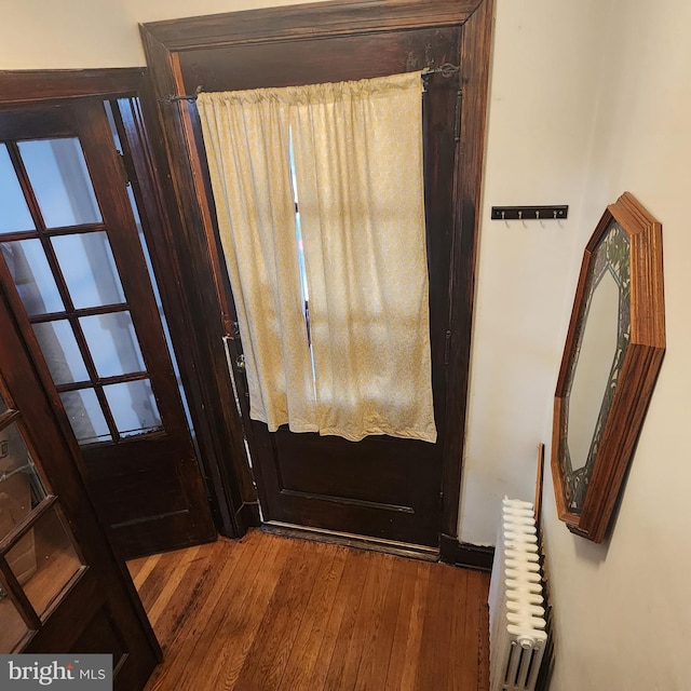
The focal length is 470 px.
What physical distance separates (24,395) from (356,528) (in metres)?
1.63

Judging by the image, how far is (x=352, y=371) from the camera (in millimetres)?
1873

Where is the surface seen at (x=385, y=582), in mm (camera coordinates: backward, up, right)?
(-2178, -1096, 187)

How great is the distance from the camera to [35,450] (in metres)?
1.31

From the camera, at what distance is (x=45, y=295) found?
179 cm

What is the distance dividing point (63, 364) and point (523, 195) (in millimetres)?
1838

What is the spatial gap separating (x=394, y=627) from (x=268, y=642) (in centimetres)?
53

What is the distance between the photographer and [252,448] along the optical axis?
2.26 metres

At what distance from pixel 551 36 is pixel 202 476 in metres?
2.16

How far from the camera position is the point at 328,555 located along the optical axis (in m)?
2.34

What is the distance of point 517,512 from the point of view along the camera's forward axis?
1660 millimetres

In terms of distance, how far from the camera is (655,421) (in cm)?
72

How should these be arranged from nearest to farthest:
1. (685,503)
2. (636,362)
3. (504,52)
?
(685,503)
(636,362)
(504,52)

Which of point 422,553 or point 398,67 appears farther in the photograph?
point 422,553

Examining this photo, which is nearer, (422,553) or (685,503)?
(685,503)

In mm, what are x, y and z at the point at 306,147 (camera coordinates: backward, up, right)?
(-1526, 642, -128)

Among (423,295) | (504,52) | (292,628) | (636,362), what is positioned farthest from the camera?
(292,628)

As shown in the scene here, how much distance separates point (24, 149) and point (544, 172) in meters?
1.72

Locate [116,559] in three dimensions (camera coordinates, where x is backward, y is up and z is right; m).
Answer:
(-1.62, -0.74, -0.79)

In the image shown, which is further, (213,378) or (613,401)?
(213,378)

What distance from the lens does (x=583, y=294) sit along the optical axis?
1269mm

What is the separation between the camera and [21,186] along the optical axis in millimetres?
1619

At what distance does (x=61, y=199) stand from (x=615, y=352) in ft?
5.96
